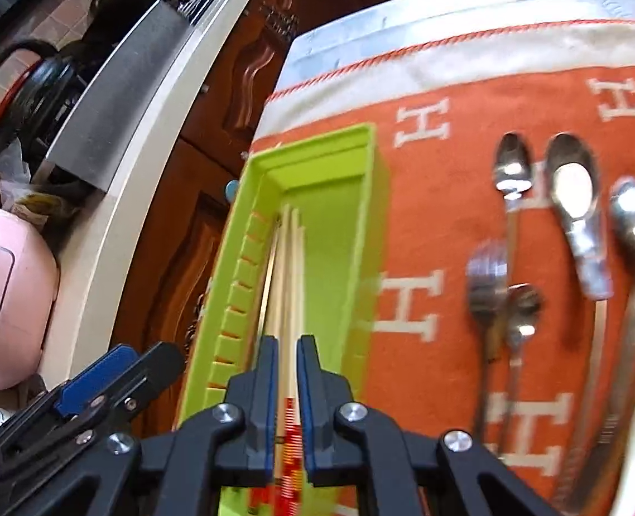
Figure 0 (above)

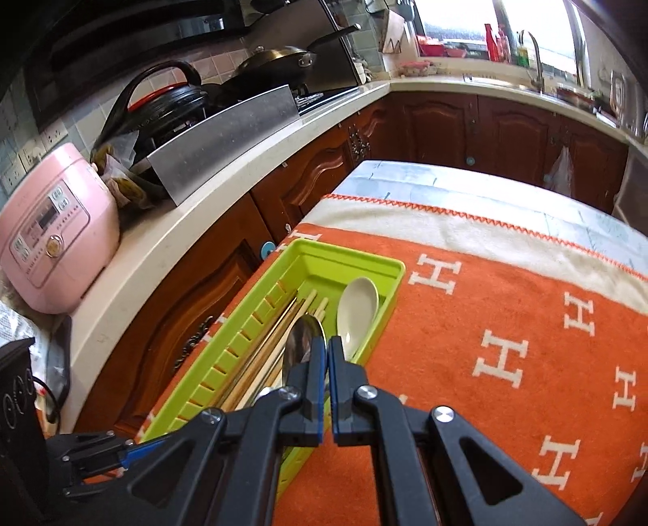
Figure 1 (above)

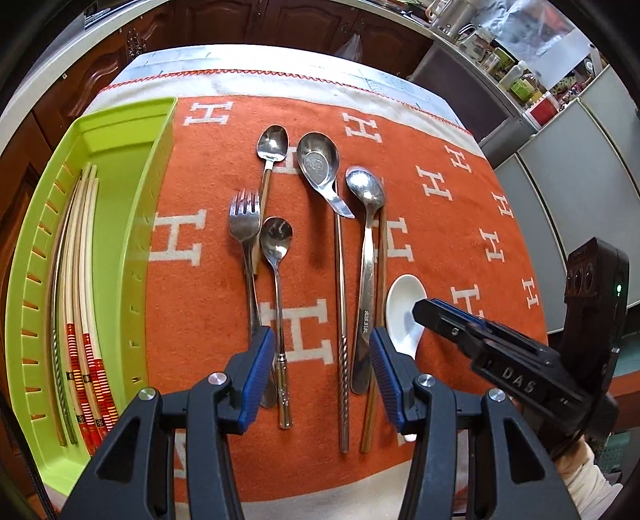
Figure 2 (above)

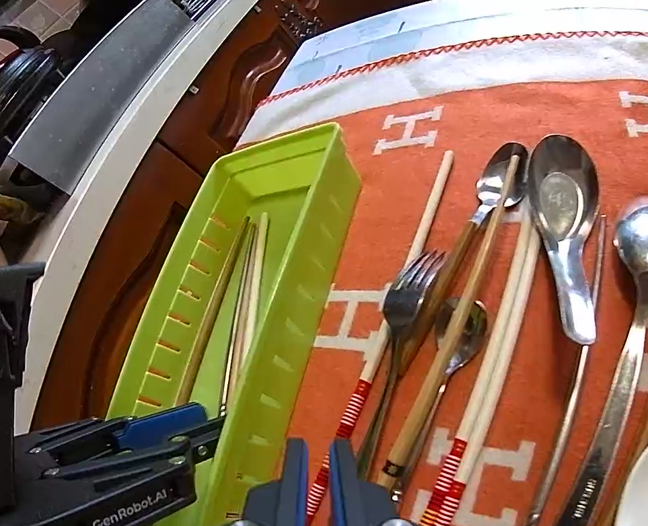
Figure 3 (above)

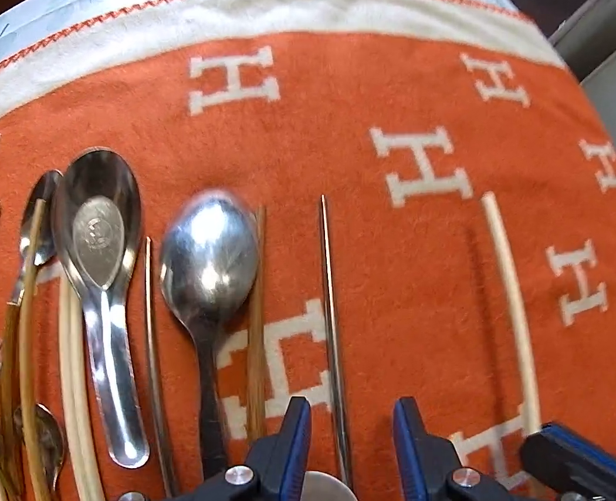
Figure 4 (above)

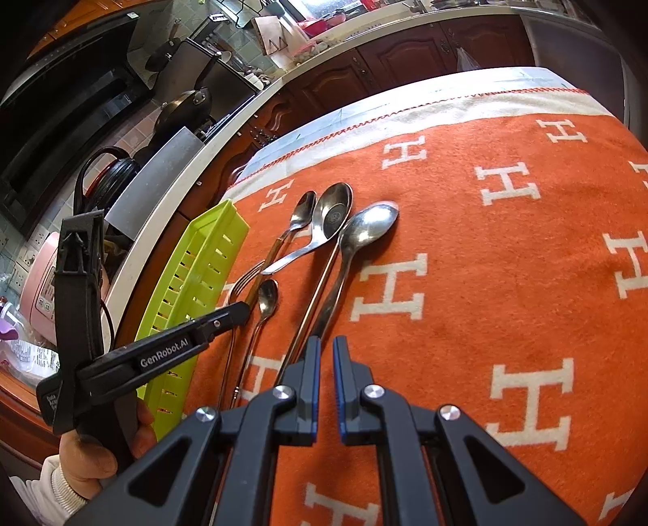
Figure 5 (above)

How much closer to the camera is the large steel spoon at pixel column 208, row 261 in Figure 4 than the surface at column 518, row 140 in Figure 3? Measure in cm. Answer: 9.4cm
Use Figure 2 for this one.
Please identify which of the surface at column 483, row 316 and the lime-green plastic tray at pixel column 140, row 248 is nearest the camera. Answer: The lime-green plastic tray at pixel column 140, row 248
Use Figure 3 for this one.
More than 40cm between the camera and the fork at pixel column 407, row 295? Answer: No
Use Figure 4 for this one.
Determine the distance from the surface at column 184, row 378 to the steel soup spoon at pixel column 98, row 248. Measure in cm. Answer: 6.5cm
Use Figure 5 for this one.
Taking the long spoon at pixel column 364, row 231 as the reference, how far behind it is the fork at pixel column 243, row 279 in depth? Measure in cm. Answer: 7.3cm
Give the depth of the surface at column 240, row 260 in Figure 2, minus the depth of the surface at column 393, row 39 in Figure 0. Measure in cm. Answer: -15.6cm
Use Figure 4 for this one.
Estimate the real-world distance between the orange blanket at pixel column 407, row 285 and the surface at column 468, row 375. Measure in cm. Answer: 4.9cm
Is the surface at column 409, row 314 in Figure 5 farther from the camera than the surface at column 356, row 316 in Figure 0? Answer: No
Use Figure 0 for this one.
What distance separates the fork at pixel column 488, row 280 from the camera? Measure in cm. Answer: 16.8cm
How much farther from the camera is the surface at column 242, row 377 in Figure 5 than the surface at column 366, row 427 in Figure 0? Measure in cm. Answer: 10.4cm
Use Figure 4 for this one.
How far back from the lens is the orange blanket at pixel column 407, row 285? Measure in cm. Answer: 15.0cm
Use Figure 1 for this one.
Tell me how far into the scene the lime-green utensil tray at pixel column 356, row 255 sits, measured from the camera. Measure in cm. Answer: 21.8cm
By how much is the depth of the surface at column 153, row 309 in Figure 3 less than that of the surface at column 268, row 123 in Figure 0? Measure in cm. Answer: 11.0cm
